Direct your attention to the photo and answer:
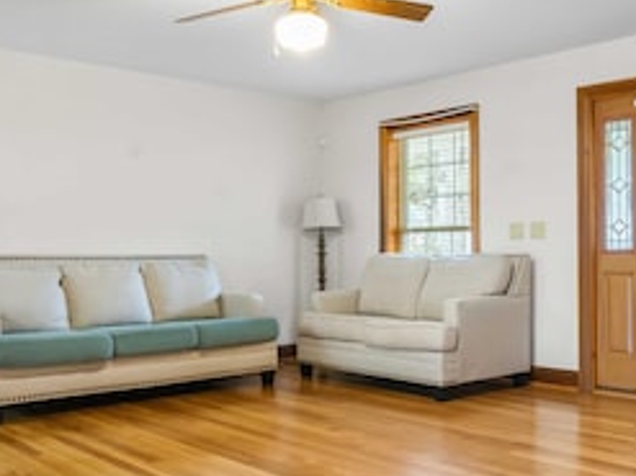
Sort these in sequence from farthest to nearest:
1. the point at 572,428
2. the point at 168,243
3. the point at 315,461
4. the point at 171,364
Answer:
1. the point at 168,243
2. the point at 171,364
3. the point at 572,428
4. the point at 315,461

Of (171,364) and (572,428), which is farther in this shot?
(171,364)

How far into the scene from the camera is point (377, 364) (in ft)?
17.0

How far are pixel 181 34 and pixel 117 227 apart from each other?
1.60 m

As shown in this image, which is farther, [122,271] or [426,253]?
[426,253]

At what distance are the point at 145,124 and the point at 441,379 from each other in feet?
9.50

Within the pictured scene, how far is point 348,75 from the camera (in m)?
6.07

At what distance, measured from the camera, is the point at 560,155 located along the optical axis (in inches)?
211

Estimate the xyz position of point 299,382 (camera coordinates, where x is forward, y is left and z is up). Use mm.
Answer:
(5638, 132, -1029)

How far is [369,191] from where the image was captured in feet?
22.0

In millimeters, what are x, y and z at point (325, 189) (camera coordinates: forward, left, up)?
(7097, -64, 431)

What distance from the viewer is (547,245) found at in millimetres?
5428

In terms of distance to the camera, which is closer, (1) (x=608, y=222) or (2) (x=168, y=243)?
(1) (x=608, y=222)

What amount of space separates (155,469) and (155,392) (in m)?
1.84

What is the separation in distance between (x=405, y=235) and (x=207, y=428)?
2.97m

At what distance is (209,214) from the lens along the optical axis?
634 centimetres

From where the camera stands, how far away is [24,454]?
357 centimetres

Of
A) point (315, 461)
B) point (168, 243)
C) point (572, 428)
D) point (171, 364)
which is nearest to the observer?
point (315, 461)

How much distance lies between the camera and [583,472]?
10.7 feet

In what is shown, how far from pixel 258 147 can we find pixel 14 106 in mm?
2067

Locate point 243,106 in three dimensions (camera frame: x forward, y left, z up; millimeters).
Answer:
(6575, 621, 1080)

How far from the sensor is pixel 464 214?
6123 mm

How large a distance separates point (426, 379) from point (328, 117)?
9.87 ft
